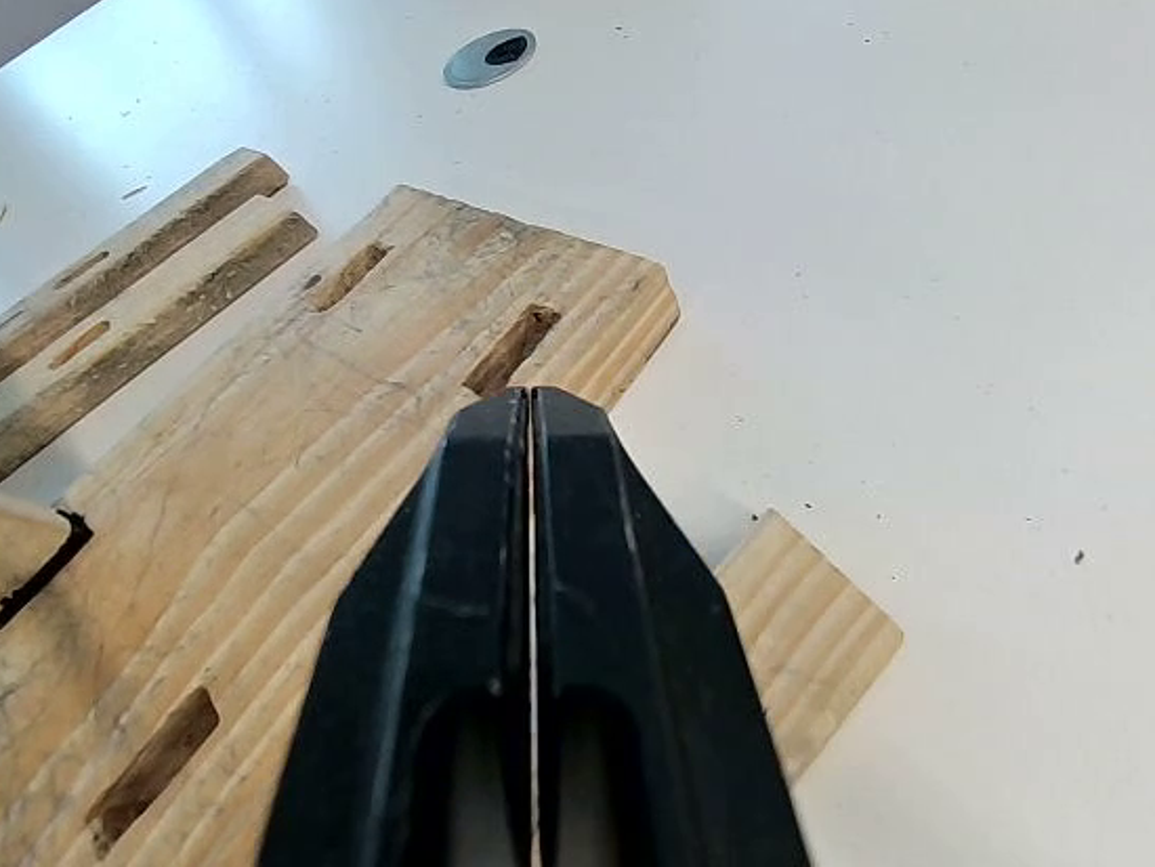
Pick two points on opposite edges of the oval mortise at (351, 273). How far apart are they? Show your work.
Physical size ≈ 3.8 cm
Endpoints: (313, 308), (381, 246)
Apparent size = √((381 − 313)² + (308 − 246)²) = 92 px
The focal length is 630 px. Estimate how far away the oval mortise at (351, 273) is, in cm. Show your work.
Depth = focal length × physical size ÷ apparent size = 630 × 3.8 ÷ 92 = 26.0 cm
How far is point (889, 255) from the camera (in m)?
0.216
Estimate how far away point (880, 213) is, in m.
0.228
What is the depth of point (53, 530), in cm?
20.2
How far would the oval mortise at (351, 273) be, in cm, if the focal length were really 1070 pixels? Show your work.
Depth = focal length × physical size ÷ apparent size = 1070 × 3.8 ÷ 92 = 44.2 cm
